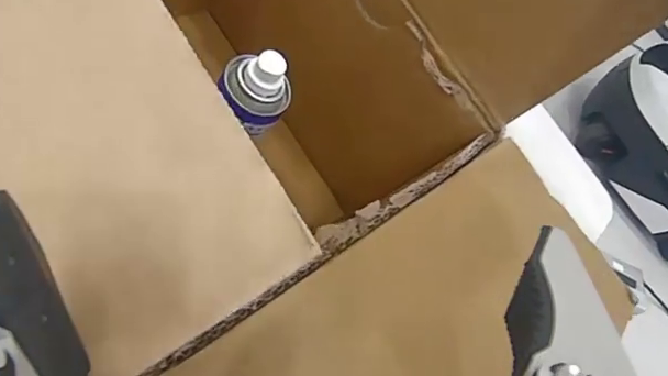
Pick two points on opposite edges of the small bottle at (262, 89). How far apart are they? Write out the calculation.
Actual size ≈ 4.2 cm
Edges: (240, 55), (279, 116)
Size in the image = √((279 − 240)² + (116 − 55)²) = 72 px
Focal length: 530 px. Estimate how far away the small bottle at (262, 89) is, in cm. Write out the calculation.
Depth = focal length × actual size ÷ size in the image = 530 × 4.2 ÷ 72 = 30.9 cm
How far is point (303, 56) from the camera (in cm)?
38.8
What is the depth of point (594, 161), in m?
1.703
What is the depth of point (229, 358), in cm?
18.2
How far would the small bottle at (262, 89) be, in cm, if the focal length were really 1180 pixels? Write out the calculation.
Depth = focal length × actual size ÷ size in the image = 1180 × 4.2 ÷ 72 = 68.8 cm
